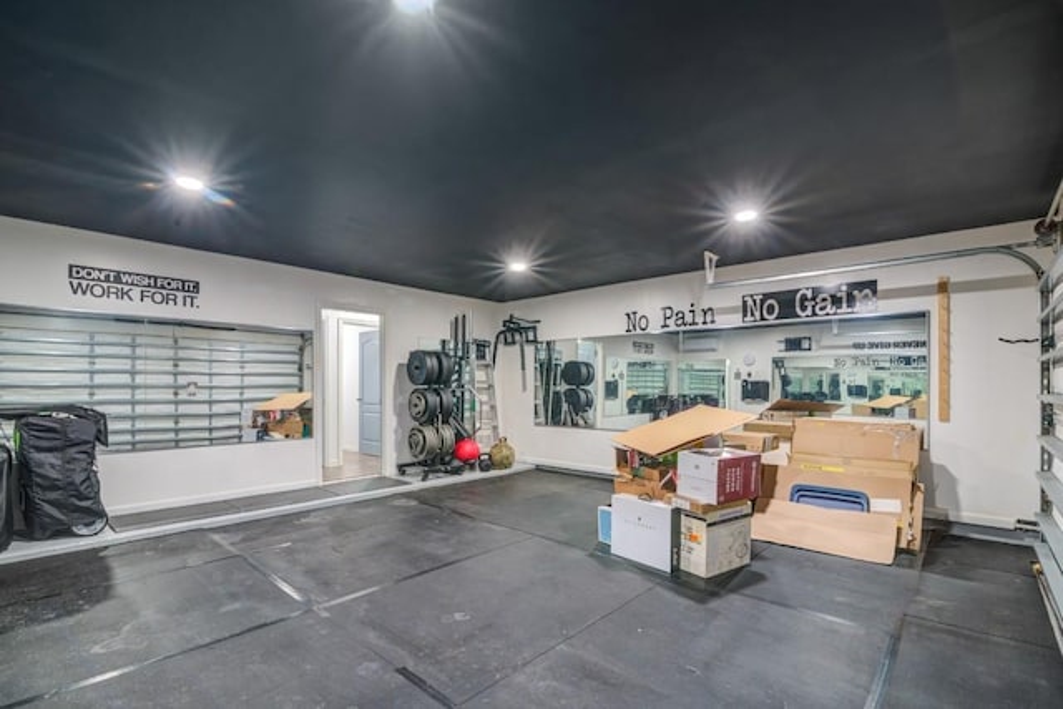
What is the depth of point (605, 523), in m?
4.145
